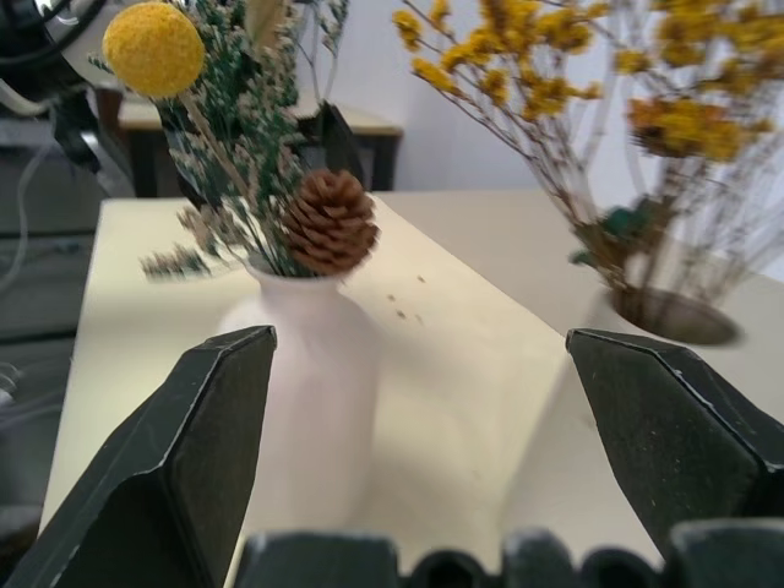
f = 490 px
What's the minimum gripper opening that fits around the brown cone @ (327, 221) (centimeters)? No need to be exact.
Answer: 4 cm
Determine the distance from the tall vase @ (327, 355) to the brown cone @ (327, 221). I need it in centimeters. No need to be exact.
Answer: 6 cm
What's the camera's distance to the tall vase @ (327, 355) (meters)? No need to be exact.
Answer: 0.21 m
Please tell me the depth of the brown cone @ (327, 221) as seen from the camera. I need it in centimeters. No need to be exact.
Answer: 19 cm
